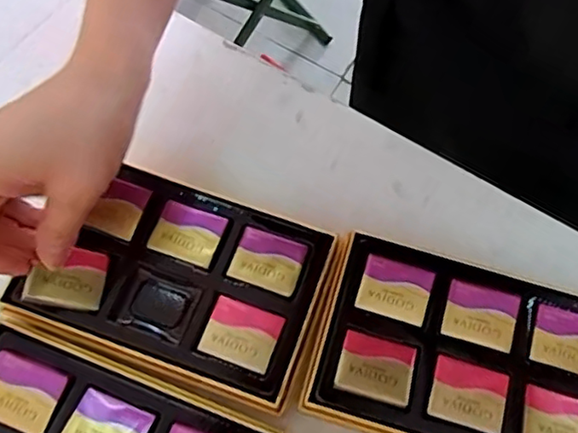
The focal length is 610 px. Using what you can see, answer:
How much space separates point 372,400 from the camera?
32.6 cm

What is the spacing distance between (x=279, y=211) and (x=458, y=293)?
12.4 centimetres

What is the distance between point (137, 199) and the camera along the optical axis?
36.4 centimetres

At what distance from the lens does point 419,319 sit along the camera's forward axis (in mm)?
339

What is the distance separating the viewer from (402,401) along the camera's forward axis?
32.2 centimetres

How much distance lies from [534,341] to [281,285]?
142 mm

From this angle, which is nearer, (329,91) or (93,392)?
(93,392)

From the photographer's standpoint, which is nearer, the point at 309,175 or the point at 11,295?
the point at 11,295

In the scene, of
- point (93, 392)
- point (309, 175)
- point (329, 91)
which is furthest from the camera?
point (329, 91)

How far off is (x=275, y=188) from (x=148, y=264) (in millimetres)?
97

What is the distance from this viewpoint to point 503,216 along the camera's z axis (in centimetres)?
39.0

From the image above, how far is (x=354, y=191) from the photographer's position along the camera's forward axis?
0.400 m

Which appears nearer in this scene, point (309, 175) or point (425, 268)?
point (425, 268)

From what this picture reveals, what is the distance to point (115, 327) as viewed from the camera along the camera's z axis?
341 mm

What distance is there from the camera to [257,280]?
34.7cm

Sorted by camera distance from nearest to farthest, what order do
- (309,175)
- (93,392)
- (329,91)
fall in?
(93,392) → (309,175) → (329,91)

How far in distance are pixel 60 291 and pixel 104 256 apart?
0.030 m

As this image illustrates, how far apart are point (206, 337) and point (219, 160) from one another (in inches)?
5.06

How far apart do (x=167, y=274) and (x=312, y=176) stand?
0.115 meters

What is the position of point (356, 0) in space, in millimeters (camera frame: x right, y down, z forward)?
(155, -493, 1352)

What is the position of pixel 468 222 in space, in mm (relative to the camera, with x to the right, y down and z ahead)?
(116, 4, 389)

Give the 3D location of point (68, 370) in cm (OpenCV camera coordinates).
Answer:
(-11.4, 7.9, 33.1)

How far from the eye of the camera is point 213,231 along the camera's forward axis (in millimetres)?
357
